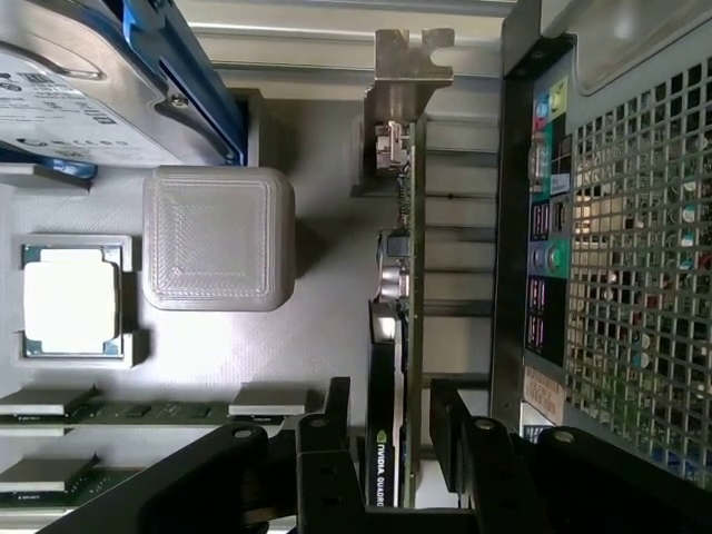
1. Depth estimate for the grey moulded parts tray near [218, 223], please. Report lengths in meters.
0.084 meters
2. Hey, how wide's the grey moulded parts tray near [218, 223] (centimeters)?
2.9 centimeters
